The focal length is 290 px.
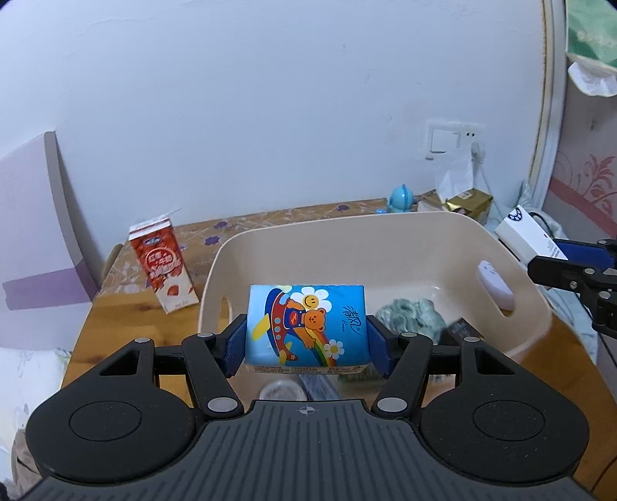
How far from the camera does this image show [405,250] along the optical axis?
1.108 ft

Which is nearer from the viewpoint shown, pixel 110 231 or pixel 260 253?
pixel 260 253

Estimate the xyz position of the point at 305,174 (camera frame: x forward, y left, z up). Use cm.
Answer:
(54.8, 0.5, 15.2)

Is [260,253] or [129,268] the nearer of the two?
[260,253]

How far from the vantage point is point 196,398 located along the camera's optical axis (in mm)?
62

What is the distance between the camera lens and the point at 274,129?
486 mm

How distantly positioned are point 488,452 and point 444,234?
32.2cm

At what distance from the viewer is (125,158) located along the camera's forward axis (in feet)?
1.498

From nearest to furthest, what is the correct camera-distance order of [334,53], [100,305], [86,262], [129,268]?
[100,305] < [334,53] < [129,268] < [86,262]

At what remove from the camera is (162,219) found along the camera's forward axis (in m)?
0.318

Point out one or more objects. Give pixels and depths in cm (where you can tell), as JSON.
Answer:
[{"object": "bin", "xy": [386, 231], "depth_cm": 32.2}, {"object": "wooden table", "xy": [127, 332], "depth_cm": 33.5}, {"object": "floral cloth", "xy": [293, 217]}, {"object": "switch-and-socket plate", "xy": [453, 139], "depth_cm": 53.8}]

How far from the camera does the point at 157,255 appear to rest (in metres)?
0.315

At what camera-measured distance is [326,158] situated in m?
0.534

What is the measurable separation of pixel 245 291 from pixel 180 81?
1.250ft

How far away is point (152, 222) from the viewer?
0.314 metres

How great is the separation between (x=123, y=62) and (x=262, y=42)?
0.837 ft

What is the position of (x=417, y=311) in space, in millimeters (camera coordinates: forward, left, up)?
(311, -126, -68)

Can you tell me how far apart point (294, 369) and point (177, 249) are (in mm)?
260
